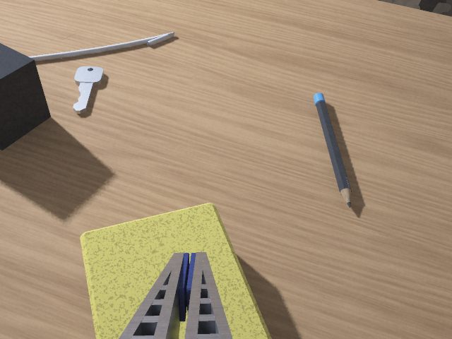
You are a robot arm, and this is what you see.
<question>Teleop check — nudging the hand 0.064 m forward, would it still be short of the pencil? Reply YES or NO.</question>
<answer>YES.</answer>
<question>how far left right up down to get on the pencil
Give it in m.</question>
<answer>Right 0.084 m / up 0.022 m.</answer>
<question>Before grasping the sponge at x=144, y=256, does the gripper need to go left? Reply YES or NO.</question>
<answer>YES.</answer>
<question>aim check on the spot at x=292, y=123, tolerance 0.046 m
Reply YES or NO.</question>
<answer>NO.</answer>
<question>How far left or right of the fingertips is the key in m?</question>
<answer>Left 0.080 m.</answer>
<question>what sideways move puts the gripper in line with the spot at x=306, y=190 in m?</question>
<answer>Right 0.063 m.</answer>
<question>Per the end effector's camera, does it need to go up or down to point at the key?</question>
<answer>Up.</answer>
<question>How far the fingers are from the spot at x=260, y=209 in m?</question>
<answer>0.092 m.</answer>
